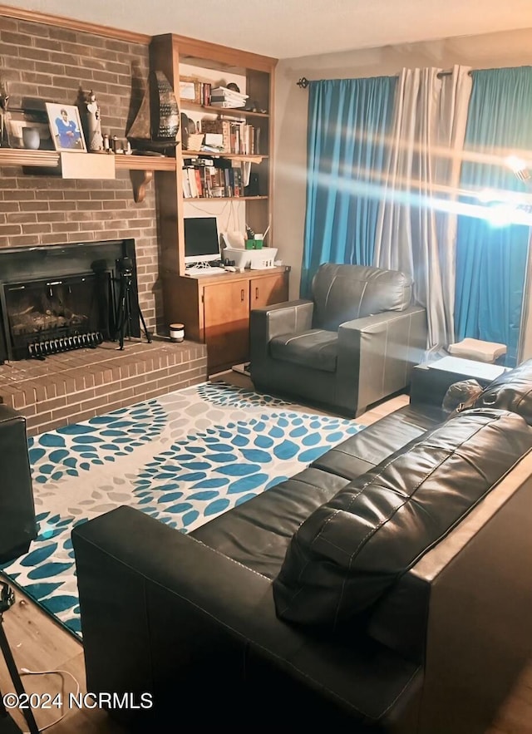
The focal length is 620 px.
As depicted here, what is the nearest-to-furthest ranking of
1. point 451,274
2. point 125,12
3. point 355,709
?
point 355,709 → point 125,12 → point 451,274

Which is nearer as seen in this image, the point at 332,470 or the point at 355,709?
the point at 355,709

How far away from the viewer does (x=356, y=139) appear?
15.0 feet

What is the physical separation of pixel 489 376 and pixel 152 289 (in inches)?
101

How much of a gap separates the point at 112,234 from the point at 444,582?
3.81m

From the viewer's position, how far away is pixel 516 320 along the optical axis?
13.4 ft

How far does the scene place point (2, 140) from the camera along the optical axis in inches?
140

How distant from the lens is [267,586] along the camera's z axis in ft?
4.29

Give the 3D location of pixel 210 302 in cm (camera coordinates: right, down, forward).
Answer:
(-41, -47, 454)

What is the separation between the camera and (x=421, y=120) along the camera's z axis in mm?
4211

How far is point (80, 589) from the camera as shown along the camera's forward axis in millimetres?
1565

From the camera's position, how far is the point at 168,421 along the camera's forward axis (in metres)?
3.78

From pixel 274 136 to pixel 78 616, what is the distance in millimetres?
4150

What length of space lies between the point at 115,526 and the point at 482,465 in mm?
890

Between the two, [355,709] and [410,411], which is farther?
[410,411]

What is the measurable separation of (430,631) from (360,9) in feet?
11.0

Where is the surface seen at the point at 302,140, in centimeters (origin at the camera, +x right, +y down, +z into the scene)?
(29, -183, 497)

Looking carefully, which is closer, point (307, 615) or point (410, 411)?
point (307, 615)

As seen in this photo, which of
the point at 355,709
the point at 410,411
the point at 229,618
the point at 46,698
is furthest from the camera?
the point at 410,411

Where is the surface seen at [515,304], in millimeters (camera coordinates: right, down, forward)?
(1650, -412, 4066)

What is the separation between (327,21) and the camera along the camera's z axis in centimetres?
367

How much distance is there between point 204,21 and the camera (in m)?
3.71

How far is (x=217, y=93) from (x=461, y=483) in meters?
4.08
